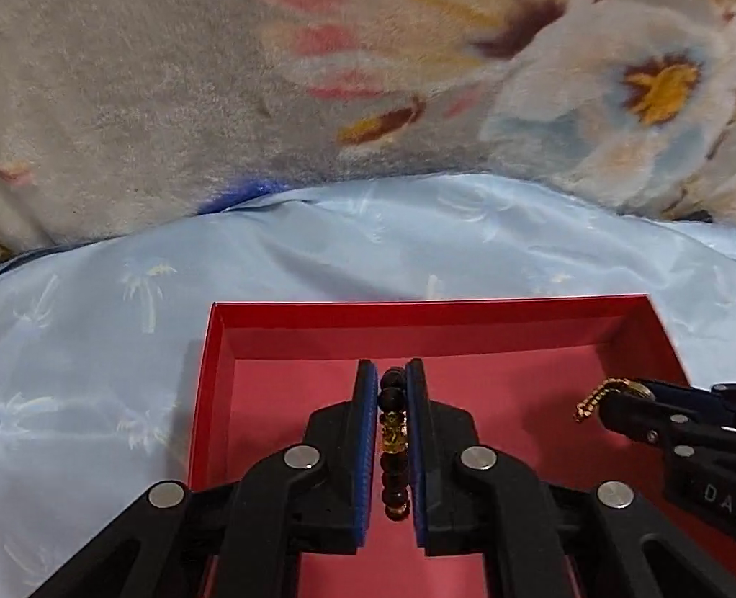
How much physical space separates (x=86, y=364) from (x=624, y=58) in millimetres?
374

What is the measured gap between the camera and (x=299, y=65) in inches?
8.36

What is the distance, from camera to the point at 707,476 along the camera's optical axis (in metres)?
0.101

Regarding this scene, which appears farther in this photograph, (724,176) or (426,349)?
(724,176)

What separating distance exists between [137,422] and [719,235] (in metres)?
0.496

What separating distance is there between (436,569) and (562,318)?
149mm

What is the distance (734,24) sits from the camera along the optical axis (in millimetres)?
175

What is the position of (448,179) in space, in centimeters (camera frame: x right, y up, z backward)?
(5.2, 7.7, -27.7)

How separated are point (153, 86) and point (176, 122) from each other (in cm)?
2.9

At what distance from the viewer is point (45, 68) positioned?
17.6 centimetres

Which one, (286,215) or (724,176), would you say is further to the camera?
(724,176)

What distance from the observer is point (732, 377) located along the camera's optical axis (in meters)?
0.246

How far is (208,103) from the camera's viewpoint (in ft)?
0.739

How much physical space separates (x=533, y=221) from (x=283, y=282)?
0.555 feet

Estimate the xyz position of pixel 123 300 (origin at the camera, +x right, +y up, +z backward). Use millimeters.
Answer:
(-153, -4, -247)

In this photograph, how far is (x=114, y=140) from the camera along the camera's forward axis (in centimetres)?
23.0

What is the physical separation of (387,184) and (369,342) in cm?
10.6

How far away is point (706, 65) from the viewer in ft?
0.679

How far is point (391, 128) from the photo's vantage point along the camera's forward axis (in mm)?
255

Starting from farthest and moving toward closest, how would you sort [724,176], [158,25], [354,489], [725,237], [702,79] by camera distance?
[725,237]
[724,176]
[702,79]
[158,25]
[354,489]

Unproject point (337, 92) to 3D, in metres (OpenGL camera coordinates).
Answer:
(-0.018, 0.115, -0.230)

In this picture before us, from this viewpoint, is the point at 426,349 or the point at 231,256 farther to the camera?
the point at 231,256

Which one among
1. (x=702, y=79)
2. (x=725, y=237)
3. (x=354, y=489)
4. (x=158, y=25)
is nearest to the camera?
(x=354, y=489)
